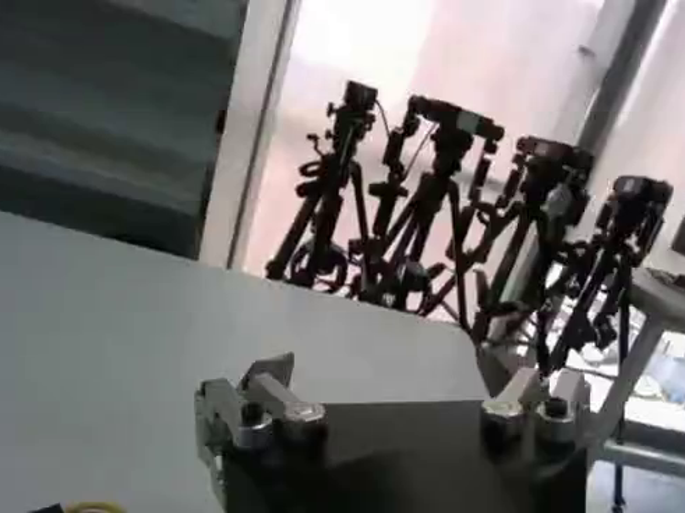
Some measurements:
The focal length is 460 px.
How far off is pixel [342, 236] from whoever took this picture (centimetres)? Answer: 127.8 cm
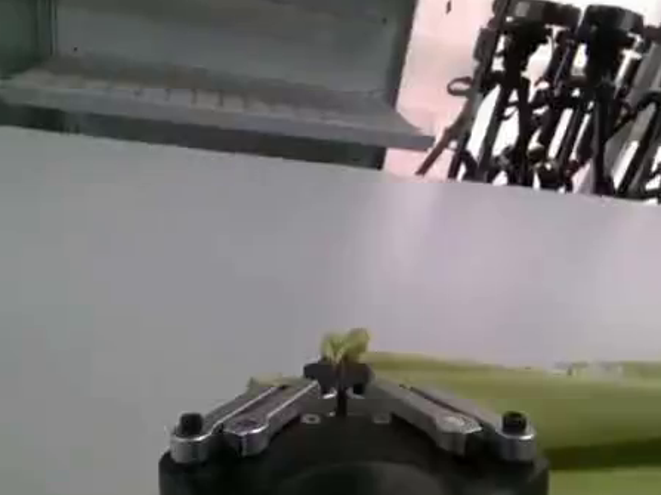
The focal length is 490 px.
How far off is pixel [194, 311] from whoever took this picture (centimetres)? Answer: 29.3 cm
